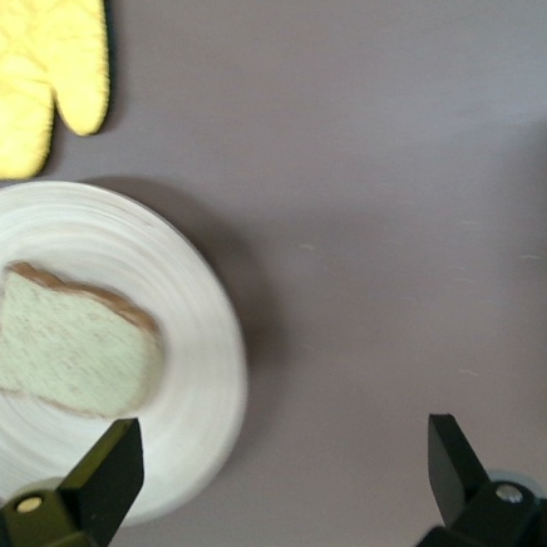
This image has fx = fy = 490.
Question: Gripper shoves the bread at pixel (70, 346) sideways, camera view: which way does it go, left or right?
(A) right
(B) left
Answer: B

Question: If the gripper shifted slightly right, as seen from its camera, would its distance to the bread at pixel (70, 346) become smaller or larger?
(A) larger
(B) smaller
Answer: A

